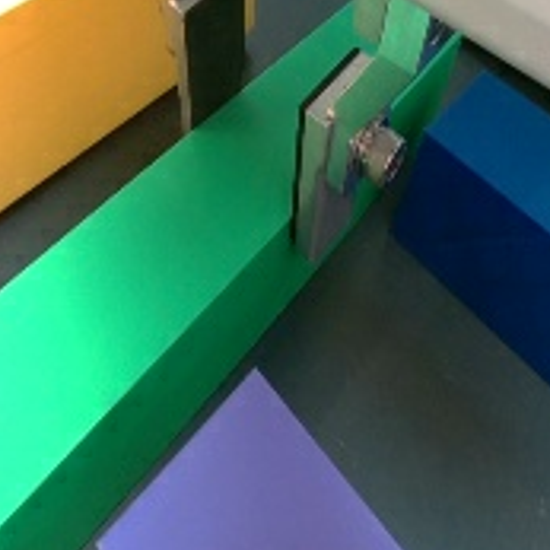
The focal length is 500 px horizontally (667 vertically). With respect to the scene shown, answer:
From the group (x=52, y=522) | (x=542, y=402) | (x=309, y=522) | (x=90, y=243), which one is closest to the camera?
(x=309, y=522)

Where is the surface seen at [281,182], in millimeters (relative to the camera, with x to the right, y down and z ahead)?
(2, -21, 153)

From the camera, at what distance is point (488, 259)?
0.16 m

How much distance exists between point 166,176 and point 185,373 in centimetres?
4.6

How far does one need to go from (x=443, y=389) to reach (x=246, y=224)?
0.237 ft

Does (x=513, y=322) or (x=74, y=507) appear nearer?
(x=74, y=507)

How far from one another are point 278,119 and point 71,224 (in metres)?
0.08

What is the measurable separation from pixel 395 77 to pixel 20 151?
0.12 meters

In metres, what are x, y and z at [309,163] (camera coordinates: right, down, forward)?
(0.009, -0.021, 0.129)

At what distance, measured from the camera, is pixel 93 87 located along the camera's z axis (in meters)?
0.17

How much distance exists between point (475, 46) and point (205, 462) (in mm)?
232

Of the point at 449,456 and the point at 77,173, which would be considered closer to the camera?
the point at 449,456

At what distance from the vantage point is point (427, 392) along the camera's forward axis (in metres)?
0.16

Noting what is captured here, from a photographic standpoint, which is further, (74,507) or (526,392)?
(526,392)

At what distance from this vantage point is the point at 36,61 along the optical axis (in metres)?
0.15

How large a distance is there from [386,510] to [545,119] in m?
0.11

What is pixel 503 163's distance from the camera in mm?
152

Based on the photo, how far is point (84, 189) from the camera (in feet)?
0.58

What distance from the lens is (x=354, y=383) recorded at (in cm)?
15.4

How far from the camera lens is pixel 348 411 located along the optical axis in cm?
15.0

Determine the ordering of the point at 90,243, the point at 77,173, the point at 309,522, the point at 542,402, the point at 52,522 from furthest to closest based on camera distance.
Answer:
the point at 77,173 > the point at 542,402 > the point at 90,243 > the point at 52,522 > the point at 309,522

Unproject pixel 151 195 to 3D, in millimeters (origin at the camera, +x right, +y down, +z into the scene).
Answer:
(-37, -18, 146)

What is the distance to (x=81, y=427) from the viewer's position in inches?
4.34
